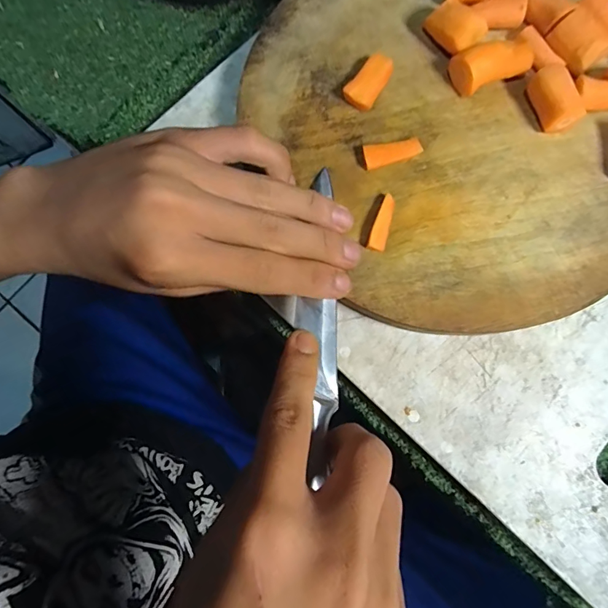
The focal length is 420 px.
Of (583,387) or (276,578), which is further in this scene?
(583,387)

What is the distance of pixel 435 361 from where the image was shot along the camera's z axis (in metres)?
0.217

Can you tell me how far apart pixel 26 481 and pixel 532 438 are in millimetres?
287

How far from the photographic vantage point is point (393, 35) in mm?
238

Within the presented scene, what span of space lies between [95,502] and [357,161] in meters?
0.261

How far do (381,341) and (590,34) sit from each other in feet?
0.622

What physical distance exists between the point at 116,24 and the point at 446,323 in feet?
0.938

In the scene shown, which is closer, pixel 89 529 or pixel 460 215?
pixel 460 215

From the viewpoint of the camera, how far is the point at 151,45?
0.276 metres

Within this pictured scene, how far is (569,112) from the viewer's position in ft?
0.691

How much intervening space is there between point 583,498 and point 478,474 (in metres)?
0.051

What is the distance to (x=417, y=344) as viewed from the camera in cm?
21.9

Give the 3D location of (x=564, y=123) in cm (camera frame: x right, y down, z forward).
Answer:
(13.5, -9.4, 21.7)

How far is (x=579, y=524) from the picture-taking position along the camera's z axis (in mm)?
201

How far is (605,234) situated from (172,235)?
0.691 ft

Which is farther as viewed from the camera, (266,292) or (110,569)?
(110,569)

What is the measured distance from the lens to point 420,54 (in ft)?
0.771

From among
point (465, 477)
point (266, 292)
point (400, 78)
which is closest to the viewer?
point (266, 292)

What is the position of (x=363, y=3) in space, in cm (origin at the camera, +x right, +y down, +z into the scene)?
(3.4, -17.3, 24.1)

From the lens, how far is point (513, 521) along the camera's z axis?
0.201 meters

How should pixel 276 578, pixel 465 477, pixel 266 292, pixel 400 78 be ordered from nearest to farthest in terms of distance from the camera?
pixel 276 578
pixel 266 292
pixel 465 477
pixel 400 78

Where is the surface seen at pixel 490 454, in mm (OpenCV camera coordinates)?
(93, 75, 208)

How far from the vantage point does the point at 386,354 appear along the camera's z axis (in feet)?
0.718
